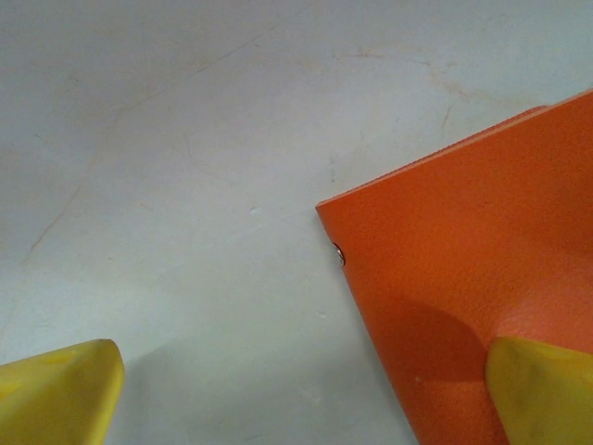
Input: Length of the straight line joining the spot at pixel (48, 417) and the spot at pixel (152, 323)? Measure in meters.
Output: Around 0.041 meters.
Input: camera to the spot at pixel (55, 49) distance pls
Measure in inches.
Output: Around 4.1 inches.
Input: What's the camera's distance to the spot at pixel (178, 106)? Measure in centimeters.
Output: Around 10.4 centimeters.
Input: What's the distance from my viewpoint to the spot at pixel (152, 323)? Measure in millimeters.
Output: Around 110 millimeters.
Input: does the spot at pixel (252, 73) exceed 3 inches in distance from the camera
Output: Yes.
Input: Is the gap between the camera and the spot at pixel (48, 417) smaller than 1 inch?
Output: No.
